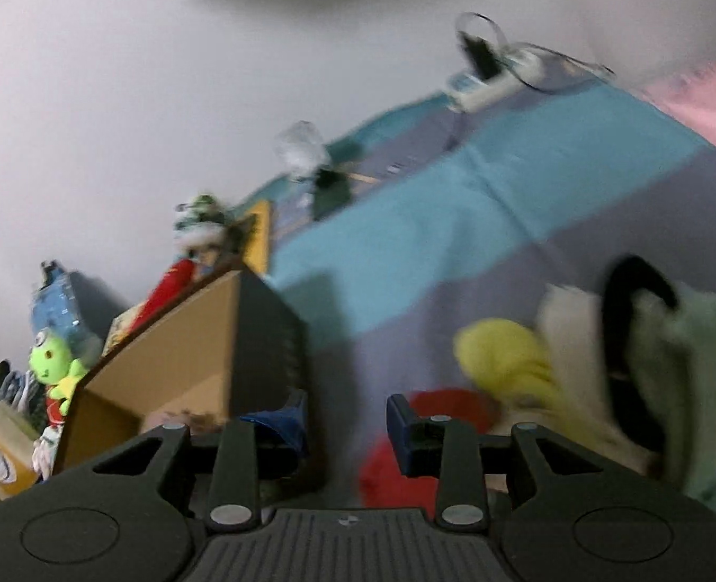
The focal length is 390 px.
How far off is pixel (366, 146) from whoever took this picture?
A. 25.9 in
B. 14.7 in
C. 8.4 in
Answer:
A
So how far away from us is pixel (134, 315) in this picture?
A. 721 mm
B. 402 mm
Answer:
A
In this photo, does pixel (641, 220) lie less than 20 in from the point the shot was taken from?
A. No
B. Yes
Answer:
B
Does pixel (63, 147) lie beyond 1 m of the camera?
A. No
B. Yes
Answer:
A
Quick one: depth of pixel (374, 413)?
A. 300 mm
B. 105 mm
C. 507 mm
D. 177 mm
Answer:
A
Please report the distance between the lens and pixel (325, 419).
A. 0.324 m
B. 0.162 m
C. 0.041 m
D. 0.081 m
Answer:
A
